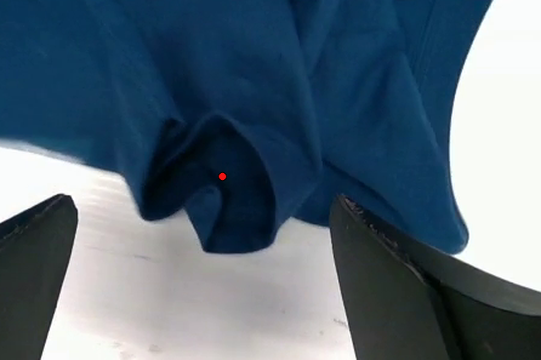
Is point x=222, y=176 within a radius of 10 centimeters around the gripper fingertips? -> Yes
